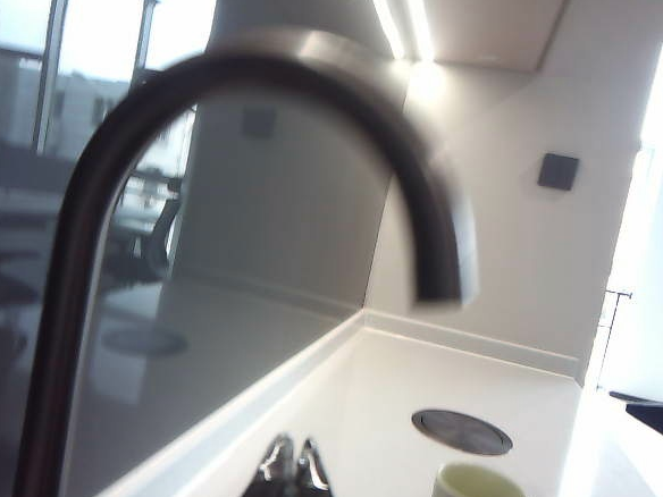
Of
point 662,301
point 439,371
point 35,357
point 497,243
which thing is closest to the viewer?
point 35,357

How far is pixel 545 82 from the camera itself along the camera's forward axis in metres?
1.280

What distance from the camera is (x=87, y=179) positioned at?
251 millimetres

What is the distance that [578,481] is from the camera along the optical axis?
73.1 cm

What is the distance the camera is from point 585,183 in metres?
1.268

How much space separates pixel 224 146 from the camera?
559 mm

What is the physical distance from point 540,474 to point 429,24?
93.8 cm

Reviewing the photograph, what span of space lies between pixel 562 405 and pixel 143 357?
0.907 m

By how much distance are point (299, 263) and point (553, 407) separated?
627 millimetres

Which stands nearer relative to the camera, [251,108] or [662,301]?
[251,108]

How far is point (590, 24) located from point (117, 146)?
1326 millimetres

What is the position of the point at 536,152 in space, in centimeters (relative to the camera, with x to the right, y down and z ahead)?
(51.9, -24.3, 129.6)

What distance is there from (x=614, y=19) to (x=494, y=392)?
92.4cm

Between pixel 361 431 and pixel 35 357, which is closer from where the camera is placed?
pixel 35 357

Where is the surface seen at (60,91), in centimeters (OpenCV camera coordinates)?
(-17.3, -10.1, 33.7)

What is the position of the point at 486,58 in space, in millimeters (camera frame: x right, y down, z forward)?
(385, -472, 1275)

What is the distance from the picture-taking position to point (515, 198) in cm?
131.5

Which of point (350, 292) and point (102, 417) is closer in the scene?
point (102, 417)

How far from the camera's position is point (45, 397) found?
0.264m

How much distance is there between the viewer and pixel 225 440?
0.655 meters

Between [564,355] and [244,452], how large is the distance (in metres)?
0.953

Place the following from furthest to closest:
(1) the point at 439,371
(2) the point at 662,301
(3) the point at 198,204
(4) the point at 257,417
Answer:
(2) the point at 662,301 > (1) the point at 439,371 > (4) the point at 257,417 > (3) the point at 198,204

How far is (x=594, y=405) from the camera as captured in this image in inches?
43.79
